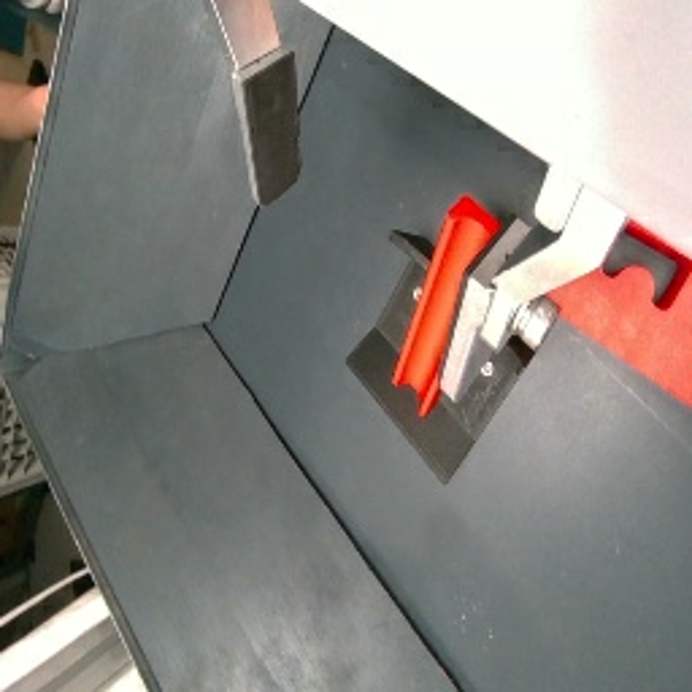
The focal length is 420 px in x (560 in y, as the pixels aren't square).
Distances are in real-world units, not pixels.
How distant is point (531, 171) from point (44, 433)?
0.534 m

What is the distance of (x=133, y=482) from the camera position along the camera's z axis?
1.482 ft

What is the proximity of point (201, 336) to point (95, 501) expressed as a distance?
17.5cm

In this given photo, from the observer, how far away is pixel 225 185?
0.448m

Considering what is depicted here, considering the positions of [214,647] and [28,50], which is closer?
[214,647]

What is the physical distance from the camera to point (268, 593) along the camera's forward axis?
0.413 meters

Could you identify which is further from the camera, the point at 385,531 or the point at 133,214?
the point at 133,214

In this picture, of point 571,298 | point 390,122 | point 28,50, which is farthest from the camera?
point 28,50

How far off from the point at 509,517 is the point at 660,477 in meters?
0.111

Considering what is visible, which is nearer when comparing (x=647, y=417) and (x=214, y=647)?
(x=647, y=417)

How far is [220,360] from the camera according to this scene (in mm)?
503

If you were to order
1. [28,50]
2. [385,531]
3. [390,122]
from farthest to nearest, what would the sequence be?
1. [28,50]
2. [385,531]
3. [390,122]

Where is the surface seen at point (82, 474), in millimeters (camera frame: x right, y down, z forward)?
(-278, 105, 454)

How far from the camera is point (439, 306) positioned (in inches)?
12.08

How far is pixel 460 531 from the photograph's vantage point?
382 mm

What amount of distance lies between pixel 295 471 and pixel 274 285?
0.508 feet

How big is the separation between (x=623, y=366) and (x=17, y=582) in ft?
9.818

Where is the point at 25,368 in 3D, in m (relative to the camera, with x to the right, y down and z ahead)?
(-0.378, 0.021, 0.505)

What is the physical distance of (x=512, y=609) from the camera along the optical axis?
0.364 metres

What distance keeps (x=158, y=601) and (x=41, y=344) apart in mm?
274

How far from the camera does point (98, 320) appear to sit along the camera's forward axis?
0.496 metres

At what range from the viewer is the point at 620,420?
1.028 feet

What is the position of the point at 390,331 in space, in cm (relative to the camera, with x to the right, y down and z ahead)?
(4.9, -1.0, 39.3)
